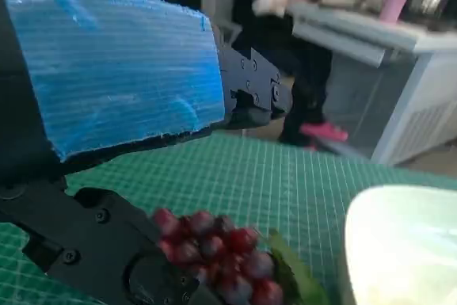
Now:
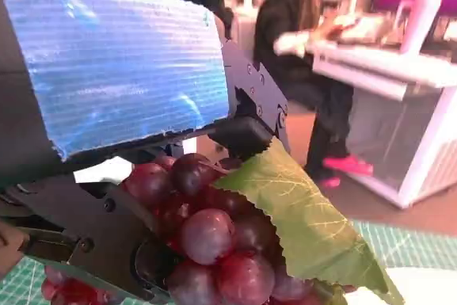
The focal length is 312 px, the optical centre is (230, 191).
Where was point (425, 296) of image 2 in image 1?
[416, 213]
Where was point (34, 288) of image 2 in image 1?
hidden
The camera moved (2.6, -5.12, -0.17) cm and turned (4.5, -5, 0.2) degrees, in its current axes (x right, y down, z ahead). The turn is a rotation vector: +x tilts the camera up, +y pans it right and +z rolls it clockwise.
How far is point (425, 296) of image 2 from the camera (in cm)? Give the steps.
In image 1: (416, 213)
Lens distortion: small
Without the rotation = (416, 213) rotated by (-4.5, 5, -0.2) degrees = (457, 239)
Disparity in y = 239 - 296 = -57 px
Pixels from centre = 239 - 191 = 48 px
Depth = (focal length × move down - pixels from centre × move ahead) / disparity = (312 × (-5.12) - 48 × (-0.17)) / (-57) = (-1597.44 - (-8.16)) / (-57) = -1589.28 / (-57) = 27.9 cm
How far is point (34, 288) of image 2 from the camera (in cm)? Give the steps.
In image 1: hidden, so can't triangulate
Depth by eye ≈ 27.5 cm
